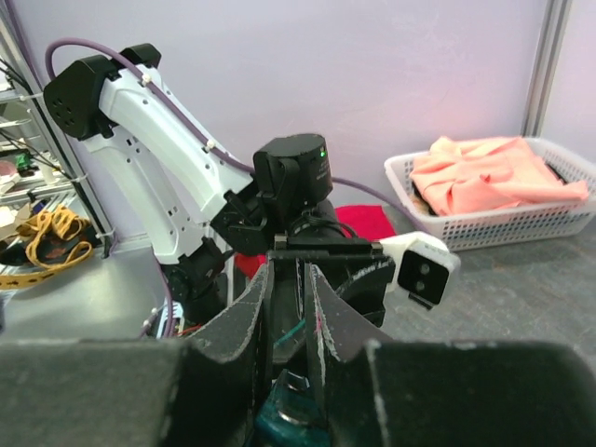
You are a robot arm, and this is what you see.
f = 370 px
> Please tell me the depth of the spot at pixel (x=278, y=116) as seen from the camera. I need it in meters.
0.765 metres
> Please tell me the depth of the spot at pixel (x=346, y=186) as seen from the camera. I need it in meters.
0.865 metres
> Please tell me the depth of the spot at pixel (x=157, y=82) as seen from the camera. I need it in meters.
0.396 metres
